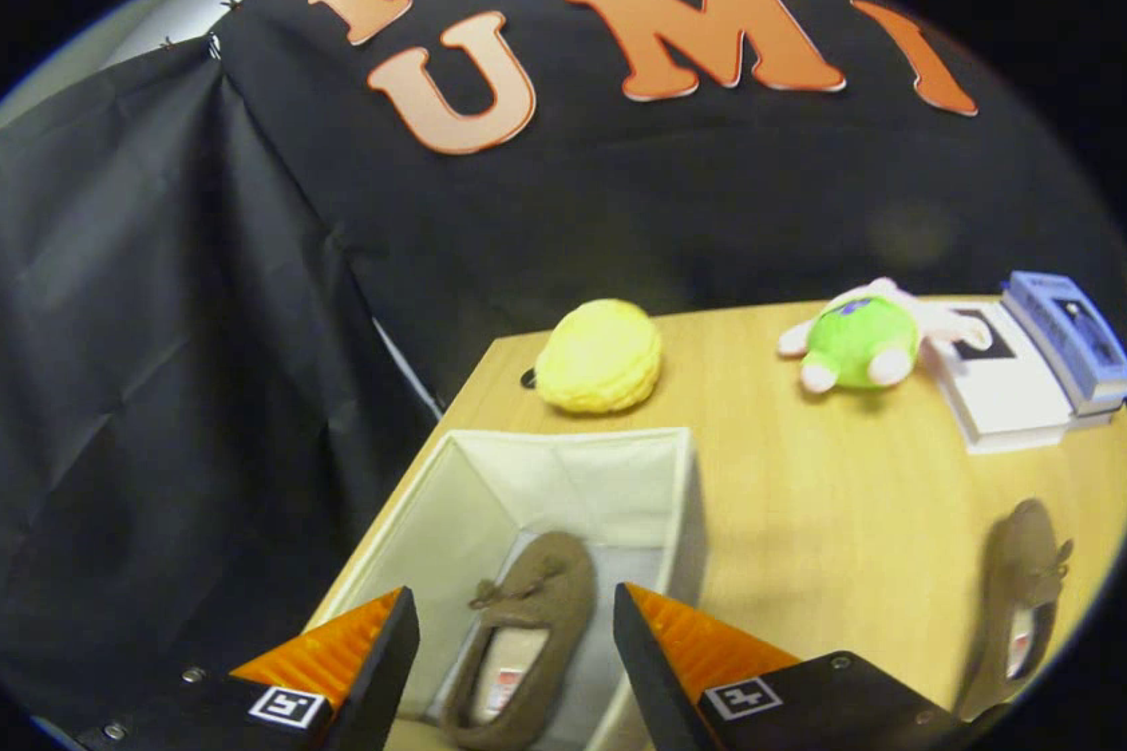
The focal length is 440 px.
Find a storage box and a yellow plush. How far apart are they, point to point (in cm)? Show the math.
Storage box: at (569, 477), depth ≈ 30.6 cm
Yellow plush: at (597, 355), depth ≈ 48.5 cm
Gap across the image ≈ 13.8 cm
Depth gap = 48.5 − 30.6 = 17.9 cm
Straight-line distance = √(gap across the image² + depth gap²) = √(13.8² + 17.9²) = 22.6 cm
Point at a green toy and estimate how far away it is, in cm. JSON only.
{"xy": [862, 339], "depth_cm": 32.7}
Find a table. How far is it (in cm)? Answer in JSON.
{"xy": [822, 517], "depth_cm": 31.5}
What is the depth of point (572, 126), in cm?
56.2
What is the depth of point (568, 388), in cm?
50.2
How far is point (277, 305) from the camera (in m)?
0.790
